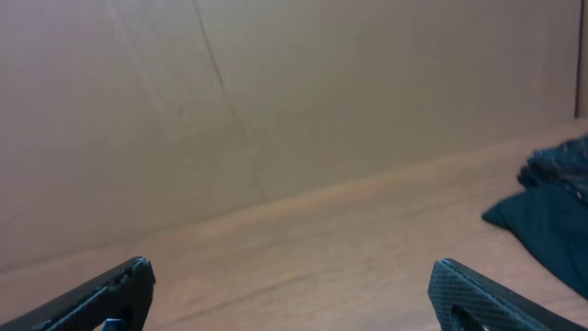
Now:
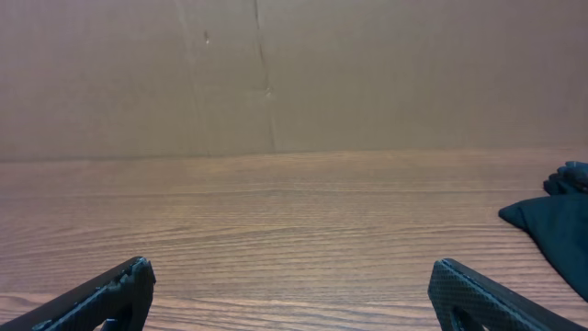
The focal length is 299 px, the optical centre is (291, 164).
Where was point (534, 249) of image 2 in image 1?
[519, 247]
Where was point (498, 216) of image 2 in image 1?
[482, 219]
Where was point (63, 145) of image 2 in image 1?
[67, 240]
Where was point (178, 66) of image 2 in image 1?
[161, 144]
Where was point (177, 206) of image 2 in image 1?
[187, 279]
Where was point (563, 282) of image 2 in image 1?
[550, 276]
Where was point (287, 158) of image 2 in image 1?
[280, 204]
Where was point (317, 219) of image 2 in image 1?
[318, 262]
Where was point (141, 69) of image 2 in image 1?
[127, 155]
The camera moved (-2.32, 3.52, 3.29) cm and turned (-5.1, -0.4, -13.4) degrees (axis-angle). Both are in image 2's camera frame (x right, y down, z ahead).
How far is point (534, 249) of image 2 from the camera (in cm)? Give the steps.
Same point in image 1: (519, 247)
Lens distortion: small
With the camera's turn undone = (519, 247) rotated by (5.1, 0.4, 13.4) degrees = (494, 269)
Parallax in x = 494 - 534 = -40 px
Pixels from centre = 494 - 291 = 203 px
Depth = (focal length * move right - pixels from centre * move ahead) / parallax = (299 * (-2.32) - 203 * 3.29) / (-40) = (-693.68 - 667.87) / (-40) = -1361.55 / (-40) = 34.0 cm
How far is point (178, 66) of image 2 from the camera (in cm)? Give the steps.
Same point in image 1: (161, 144)
Lens distortion: small
With the camera's turn undone = (161, 144) rotated by (5.1, 0.4, 13.4) degrees = (173, 88)
Parallax in y = 88 - 66 = 22 px
Pixels from centre = 88 - 164 = -76 px
Depth = (focal length * move down - pixels from centre * move ahead) / parallax = (299 * 3.52 - (-76) * 3.29) / 22 = (1052.48 - (-250.04)) / 22 = 1302.52 / 22 = 59.2 cm
